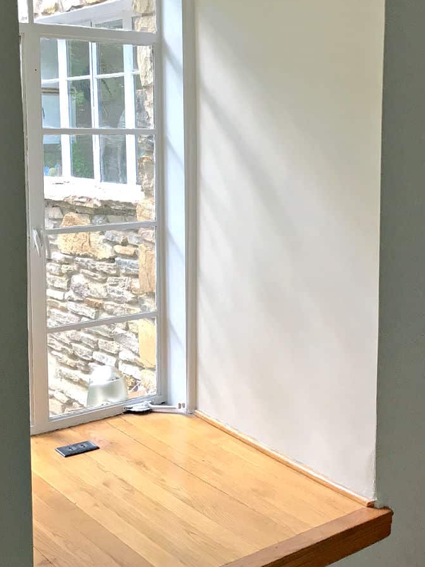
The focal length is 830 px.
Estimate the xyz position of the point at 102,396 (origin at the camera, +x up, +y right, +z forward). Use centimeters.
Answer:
(-41, -40, 311)

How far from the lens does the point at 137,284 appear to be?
3.22m

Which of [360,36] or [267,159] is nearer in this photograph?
[360,36]

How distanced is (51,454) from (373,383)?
1.10m

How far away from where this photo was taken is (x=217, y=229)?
9.45 ft

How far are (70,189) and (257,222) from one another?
2.52 feet

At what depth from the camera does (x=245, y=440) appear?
2.84 meters

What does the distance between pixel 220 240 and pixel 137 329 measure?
1.91 ft

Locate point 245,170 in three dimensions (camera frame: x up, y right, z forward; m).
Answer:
(0.37, 0.11, 2.71)

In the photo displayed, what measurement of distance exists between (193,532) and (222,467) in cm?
39

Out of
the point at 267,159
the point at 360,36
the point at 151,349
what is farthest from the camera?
the point at 151,349

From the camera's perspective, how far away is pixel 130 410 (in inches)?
123

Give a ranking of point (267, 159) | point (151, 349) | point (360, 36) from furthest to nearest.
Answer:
1. point (151, 349)
2. point (267, 159)
3. point (360, 36)

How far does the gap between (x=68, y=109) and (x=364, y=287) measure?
4.19ft

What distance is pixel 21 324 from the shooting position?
1672 millimetres

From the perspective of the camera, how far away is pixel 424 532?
8.24 feet

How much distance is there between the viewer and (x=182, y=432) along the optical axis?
9.61ft

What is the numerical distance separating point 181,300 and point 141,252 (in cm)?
27

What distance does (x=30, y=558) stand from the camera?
176cm

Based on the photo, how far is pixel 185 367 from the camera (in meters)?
3.07

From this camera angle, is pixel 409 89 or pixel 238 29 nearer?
pixel 409 89

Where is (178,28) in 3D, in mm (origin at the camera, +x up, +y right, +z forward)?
(895, -121, 2874)

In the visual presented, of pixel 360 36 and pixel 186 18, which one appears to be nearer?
pixel 360 36
